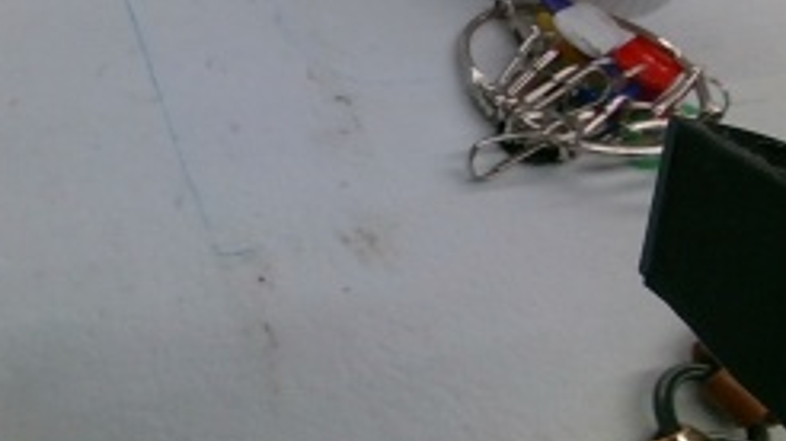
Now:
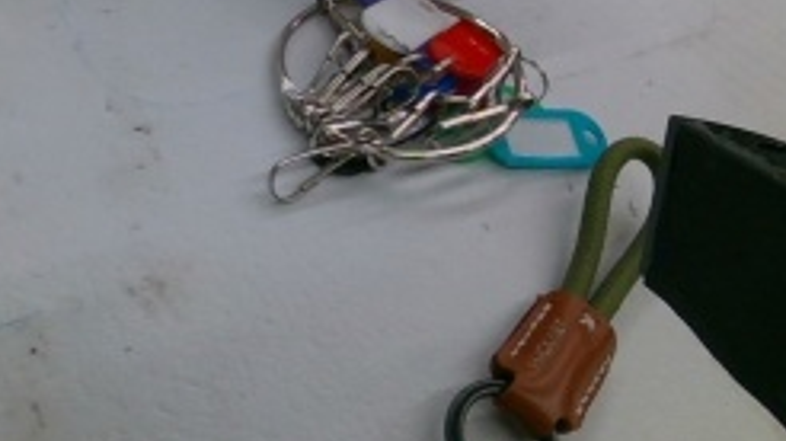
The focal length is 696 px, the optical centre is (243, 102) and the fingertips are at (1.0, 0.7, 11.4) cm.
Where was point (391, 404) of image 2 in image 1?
[594, 374]
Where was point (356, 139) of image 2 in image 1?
[549, 129]
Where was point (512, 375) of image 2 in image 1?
[716, 363]
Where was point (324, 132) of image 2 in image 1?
[517, 120]
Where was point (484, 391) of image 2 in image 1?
[690, 373]
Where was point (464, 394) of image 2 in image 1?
[672, 374]
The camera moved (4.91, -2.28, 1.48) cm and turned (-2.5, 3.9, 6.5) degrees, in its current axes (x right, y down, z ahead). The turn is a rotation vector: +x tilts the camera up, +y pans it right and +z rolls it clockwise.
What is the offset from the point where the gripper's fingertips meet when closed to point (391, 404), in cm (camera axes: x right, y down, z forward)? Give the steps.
In image 1: (594, 374)
Lens distortion: small
Corrected for the turn = (594, 374) rotated by (2.5, -3.9, -6.5) degrees = (557, 295)
Shift in x = 557 - 391 = 166 px
Pixels from centre = 557 - 243 = 314 px
Depth = (focal length * move right - pixels from centre * move ahead) / shift = (696 * 4.91 - 314 * 1.48) / 166 = (3417.36 - 464.72) / 166 = 2952.64 / 166 = 17.8 cm
Right of the camera = (x - centre x) * depth / focal length = (391 - 243) * 17.8 / 696 = 3.8 cm
Down from the camera = (y - centre y) * depth / focal length = (404 - 102) * 17.8 / 696 = 7.7 cm
Offset = (right, down, depth) - fingertips = (3.8, 7.7, 17.8) - (1.0, 0.7, 11.4) = (2.8, 7.0, 6.4) cm
Between the fingers? no
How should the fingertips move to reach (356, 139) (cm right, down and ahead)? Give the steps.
In image 1: (549, 129)
Lens distortion: small
Corrected for the turn = (549, 129) rotated by (2.5, -3.9, -6.5) degrees = (494, 67)
Shift in x = 494 - 356 = 138 px
Pixels from centre = 494 - 243 = 251 px
Depth = (focal length * move right - pixels from centre * move ahead) / shift = (696 * 4.91 - 251 * 1.48) / 138 = (3417.36 - 371.48) / 138 = 3045.88 / 138 = 22.1 cm
Right of the camera = (x - centre x) * depth / focal length = (356 - 243) * 22.1 / 696 = 3.6 cm
Down from the camera = (y - centre y) * depth / focal length = (139 - 102) * 22.1 / 696 = 1.2 cm
Offset = (right, down, depth) - fingertips = (3.6, 1.2, 22.1) - (1.0, 0.7, 11.4) = (2.6, 0.5, 10.7) cm
Between the fingers? no
